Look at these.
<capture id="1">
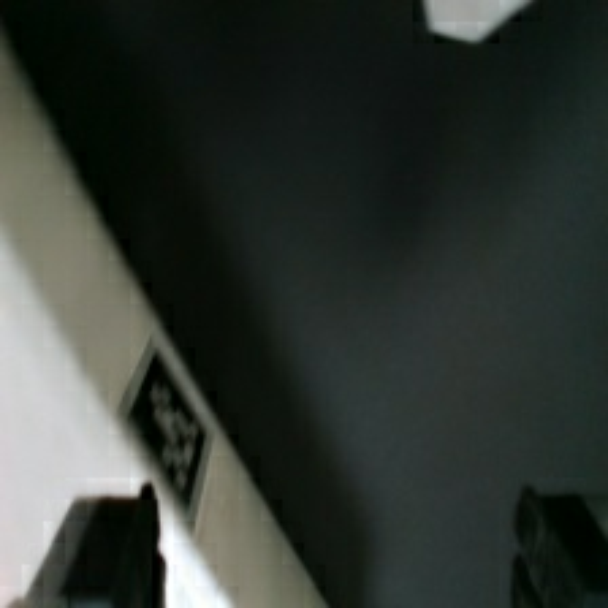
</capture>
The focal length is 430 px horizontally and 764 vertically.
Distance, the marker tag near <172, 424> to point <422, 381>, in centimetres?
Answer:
Looks like 7.3 centimeters.
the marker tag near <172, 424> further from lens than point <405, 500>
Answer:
No.
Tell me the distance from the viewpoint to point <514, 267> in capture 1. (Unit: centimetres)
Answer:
Depth: 12.4 centimeters.
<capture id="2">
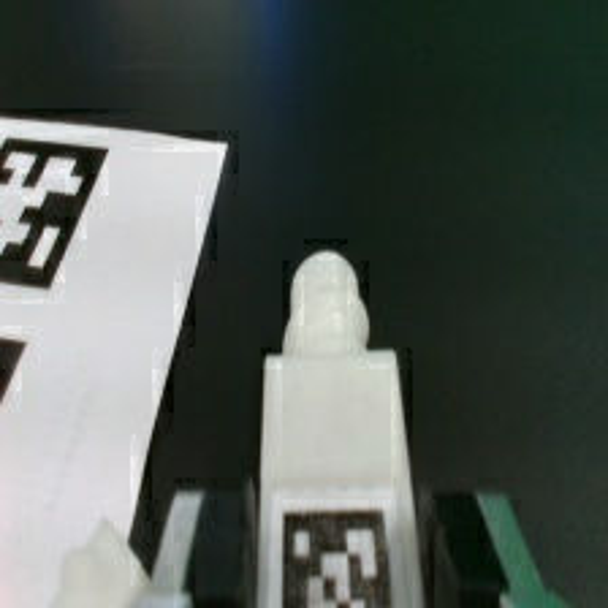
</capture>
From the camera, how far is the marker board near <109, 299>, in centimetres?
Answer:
I'd say 14.7 centimeters.
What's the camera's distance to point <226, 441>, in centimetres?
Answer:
Somewhere near 12.4 centimeters.
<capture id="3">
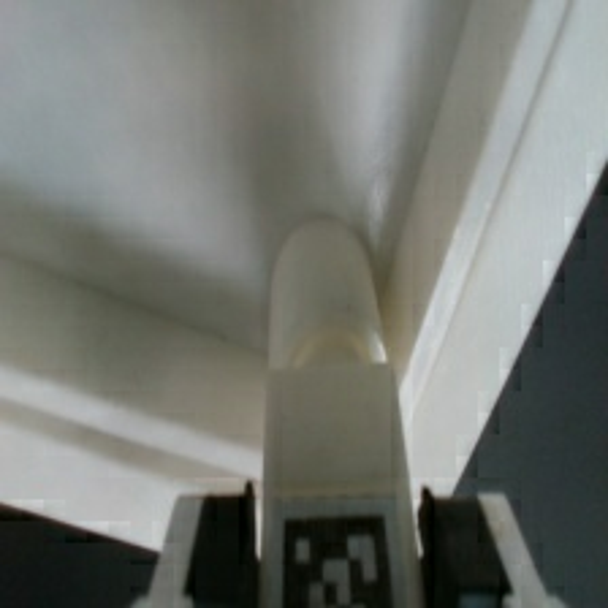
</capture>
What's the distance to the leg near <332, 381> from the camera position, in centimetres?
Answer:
About 8.0 centimeters.
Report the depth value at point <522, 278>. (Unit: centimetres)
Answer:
10.5 centimeters or so.
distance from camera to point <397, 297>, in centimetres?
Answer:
About 12.6 centimeters.
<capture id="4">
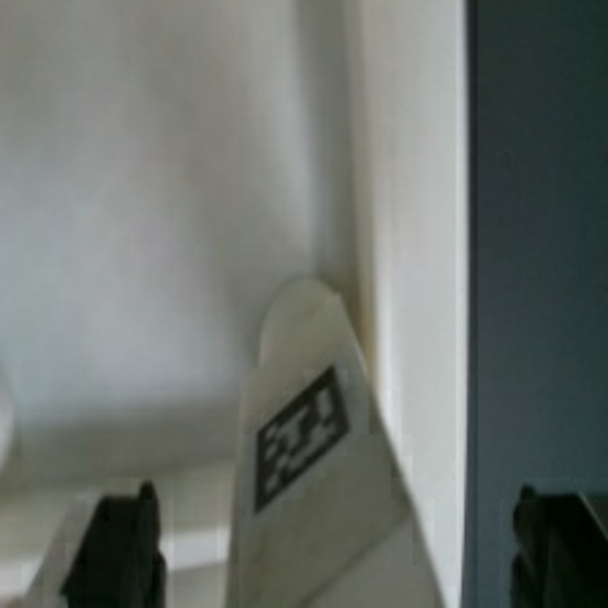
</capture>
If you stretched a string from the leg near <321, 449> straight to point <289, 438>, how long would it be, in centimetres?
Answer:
The distance is about 1.1 centimeters.
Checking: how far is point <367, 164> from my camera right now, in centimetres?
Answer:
About 12.0 centimeters from the camera.
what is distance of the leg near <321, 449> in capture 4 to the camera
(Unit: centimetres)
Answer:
Roughly 8.2 centimeters from the viewpoint.
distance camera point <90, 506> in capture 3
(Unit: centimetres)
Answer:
Looks like 12.6 centimeters.
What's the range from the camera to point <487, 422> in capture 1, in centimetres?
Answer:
Depth: 13.4 centimeters.
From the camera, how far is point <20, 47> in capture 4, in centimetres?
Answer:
The depth is 12.6 centimeters.
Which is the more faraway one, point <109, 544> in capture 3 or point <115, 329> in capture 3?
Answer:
The more distant is point <109, 544> in capture 3.
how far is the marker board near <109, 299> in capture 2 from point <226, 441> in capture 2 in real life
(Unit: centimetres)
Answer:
Approximately 5.4 centimeters.
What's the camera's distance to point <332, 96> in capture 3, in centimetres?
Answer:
11.4 centimeters from the camera.
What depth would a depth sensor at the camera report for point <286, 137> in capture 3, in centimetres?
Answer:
I'd estimate 11.7 centimeters.
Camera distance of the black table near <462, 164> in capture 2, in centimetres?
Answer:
That's 17.9 centimeters.
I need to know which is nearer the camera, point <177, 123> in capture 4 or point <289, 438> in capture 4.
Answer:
That's point <289, 438> in capture 4.
